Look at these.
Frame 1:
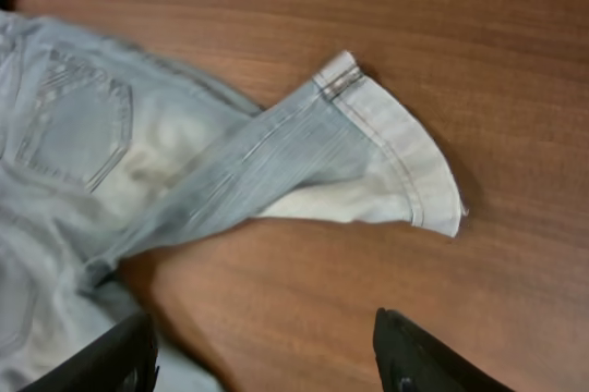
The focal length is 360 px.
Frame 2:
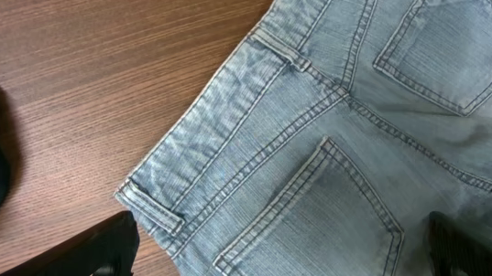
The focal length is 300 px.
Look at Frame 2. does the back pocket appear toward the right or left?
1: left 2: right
2
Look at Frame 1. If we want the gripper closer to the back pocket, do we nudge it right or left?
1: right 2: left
2
